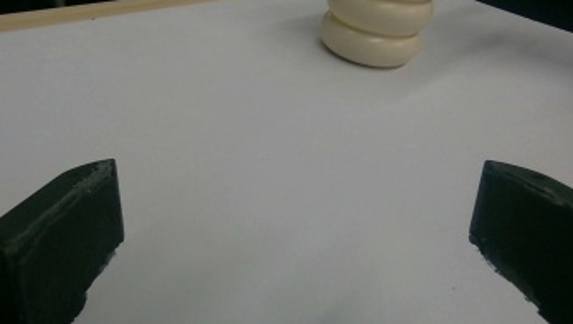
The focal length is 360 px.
Input: Could you estimate how far the point at (22, 220) is from the camera?
Output: 0.057 meters
Input: depth of the point at (340, 80)
Output: 0.330 meters
Input: How far is the point at (407, 273) from where the picture was taken?
Output: 0.188 meters
